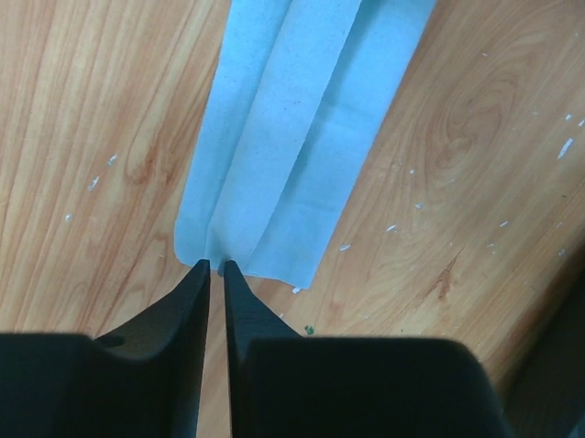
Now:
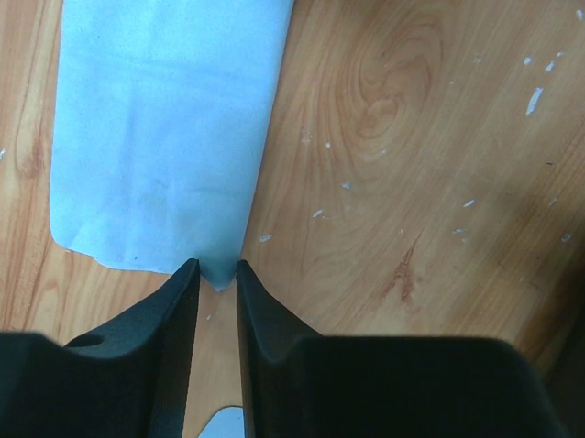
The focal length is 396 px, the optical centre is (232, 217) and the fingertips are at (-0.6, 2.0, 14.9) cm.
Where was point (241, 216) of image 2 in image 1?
[328, 228]
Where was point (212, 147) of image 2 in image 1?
[317, 168]
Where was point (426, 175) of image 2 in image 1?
[479, 200]
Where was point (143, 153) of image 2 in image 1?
[260, 169]
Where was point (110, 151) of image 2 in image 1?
[234, 166]
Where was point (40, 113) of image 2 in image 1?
[162, 122]
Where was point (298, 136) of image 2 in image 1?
[390, 162]
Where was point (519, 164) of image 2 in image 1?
[544, 195]
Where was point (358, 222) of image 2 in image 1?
[421, 236]
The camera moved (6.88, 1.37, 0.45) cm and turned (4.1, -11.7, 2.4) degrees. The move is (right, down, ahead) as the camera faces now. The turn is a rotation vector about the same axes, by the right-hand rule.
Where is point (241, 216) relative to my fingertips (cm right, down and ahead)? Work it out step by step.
In image 1: (328, 228)
Lens distortion: small
Corrected for the turn = (328, 228) rotated by (-4.1, 11.7, -2.4) degrees = (421, 252)
Parallax in x = 421 - 241 = 180 px
Pixels from centre = 421 - 232 = 189 px
Depth = (focal length * move right - pixels from centre * move ahead) / parallax = (396 * 6.88 - 189 * 0.45) / 180 = (2724.48 - 85.05) / 180 = 2639.43 / 180 = 14.7 cm
Right of the camera = (x - centre x) * depth / focal length = (241 - 232) * 14.7 / 396 = 0.3 cm
Down from the camera = (y - centre y) * depth / focal length = (216 - 217) * 14.7 / 396 = 0.0 cm
From the fingertips = (right, down, depth) - fingertips = (0.3, 0.0, 14.7) - (-0.6, 2.0, 14.9) = (0.9, -2.0, -0.2) cm
Would the fingertips close on that exact spot? maybe
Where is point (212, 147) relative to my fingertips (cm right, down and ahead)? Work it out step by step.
In image 1: (317, 168)
Lens distortion: small
Corrected for the turn = (317, 168) rotated by (-4.1, 11.7, -2.4) degrees = (404, 189)
Parallax in x = 404 - 212 = 192 px
Pixels from centre = 404 - 232 = 172 px
Depth = (focal length * move right - pixels from centre * move ahead) / parallax = (396 * 6.88 - 172 * 0.45) / 192 = (2724.48 - 77.4) / 192 = 2647.08 / 192 = 13.8 cm
Right of the camera = (x - centre x) * depth / focal length = (212 - 232) * 13.8 / 396 = -0.7 cm
Down from the camera = (y - centre y) * depth / focal length = (147 - 217) * 13.8 / 396 = -2.4 cm
From the fingertips = (right, down, depth) - fingertips = (-0.7, -2.4, 13.8) - (-0.6, 2.0, 14.9) = (-0.1, -4.4, -1.1) cm
Would the fingertips close on that exact spot? no
